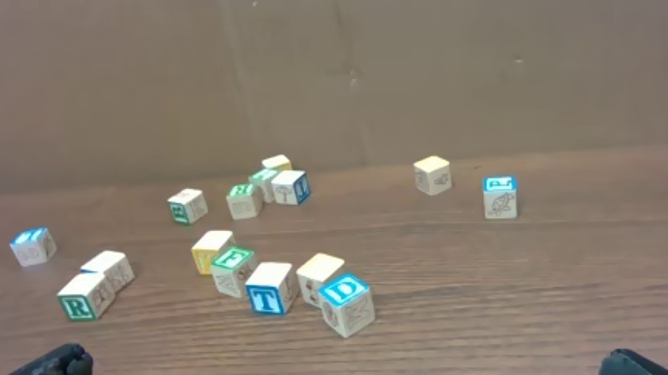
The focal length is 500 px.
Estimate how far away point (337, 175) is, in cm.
64.2
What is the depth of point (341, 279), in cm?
38.8
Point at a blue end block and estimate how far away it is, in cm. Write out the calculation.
Pixel: (349, 304)
Opposite edges: (333, 280), (362, 328)
Span in pixels = √((362 − 333)² + (328 − 280)²) = 56 px
Physical span ≈ 4.1 cm
Depth = focal length × physical span / span in pixels = 500 × 4.1 / 56 = 36.6 cm
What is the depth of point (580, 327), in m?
0.340
